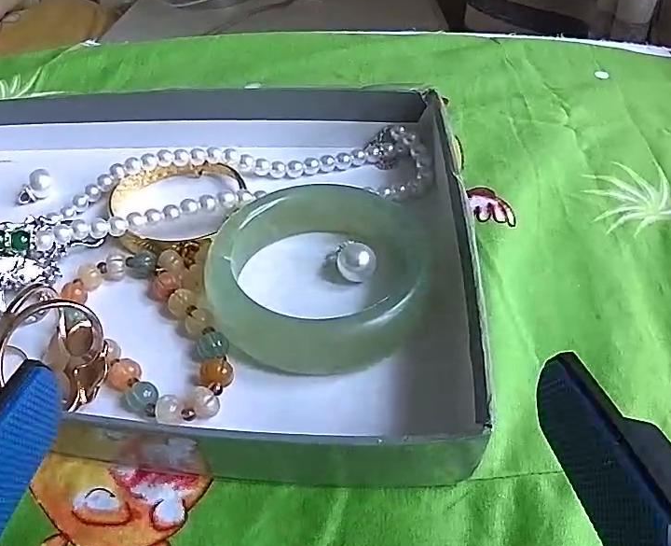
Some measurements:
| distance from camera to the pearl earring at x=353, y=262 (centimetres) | 20.9 |
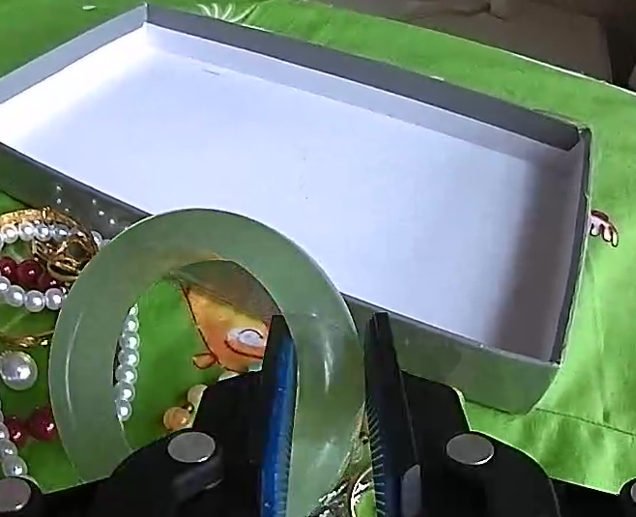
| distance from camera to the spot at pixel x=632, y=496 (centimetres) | 6.7 |
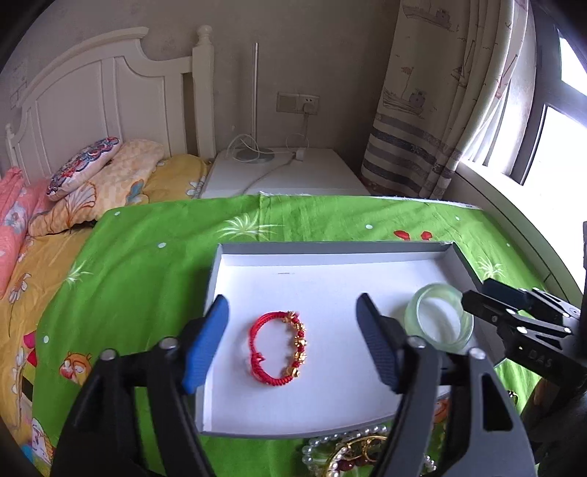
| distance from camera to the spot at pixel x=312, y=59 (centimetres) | 69.5 |
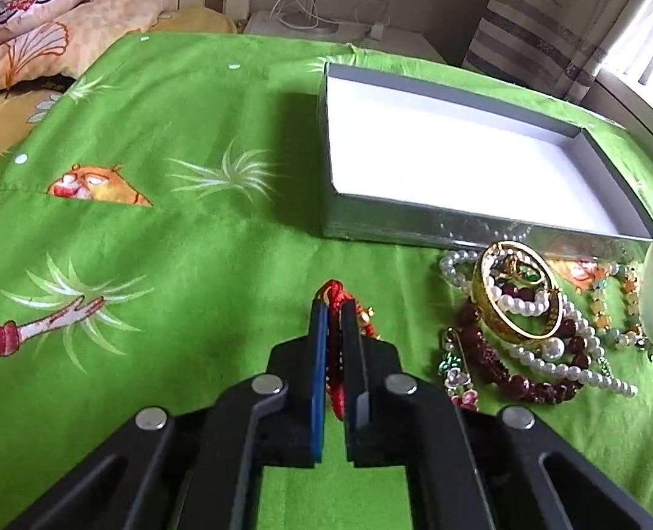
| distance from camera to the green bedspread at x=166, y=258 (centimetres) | 17.9 |
